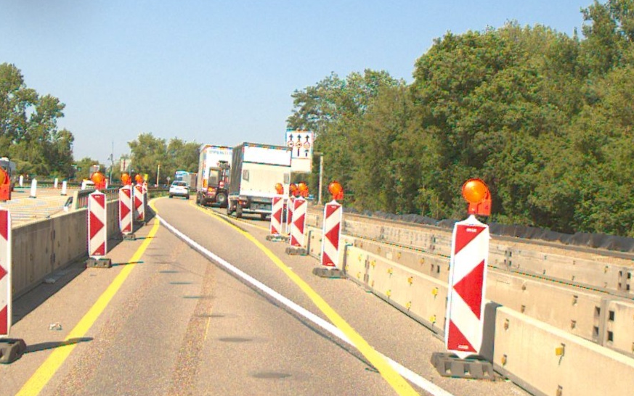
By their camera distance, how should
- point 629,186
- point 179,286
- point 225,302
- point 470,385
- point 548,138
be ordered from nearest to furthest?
point 470,385
point 225,302
point 179,286
point 629,186
point 548,138

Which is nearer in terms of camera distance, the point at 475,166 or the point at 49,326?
the point at 49,326

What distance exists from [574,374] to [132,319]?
567 centimetres

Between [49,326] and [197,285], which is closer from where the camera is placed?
[49,326]

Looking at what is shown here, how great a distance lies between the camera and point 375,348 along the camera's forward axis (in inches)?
420

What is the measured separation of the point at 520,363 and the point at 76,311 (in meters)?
5.65

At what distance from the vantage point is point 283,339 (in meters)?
11.0

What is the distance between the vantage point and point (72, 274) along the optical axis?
58.9 ft

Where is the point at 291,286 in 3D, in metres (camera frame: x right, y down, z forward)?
(-0.36, 1.20, 16.64)

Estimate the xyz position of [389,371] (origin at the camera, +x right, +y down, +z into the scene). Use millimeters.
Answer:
(571, 1313, 9386)

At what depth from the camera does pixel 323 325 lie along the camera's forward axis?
39.6 ft

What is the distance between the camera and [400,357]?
10225 millimetres

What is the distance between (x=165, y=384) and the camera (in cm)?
862

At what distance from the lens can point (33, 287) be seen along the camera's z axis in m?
15.4

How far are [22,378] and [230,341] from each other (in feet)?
8.18

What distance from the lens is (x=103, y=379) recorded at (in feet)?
28.6

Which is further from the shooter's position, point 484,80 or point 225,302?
point 484,80

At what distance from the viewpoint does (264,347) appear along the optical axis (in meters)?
10.5

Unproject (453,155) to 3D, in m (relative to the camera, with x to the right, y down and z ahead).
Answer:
(7.80, -2.35, 68.00)

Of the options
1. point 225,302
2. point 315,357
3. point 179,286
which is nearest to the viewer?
point 315,357

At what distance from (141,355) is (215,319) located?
2.61 meters

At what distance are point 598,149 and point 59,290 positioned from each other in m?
37.3

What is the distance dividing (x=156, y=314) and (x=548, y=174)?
1523 inches
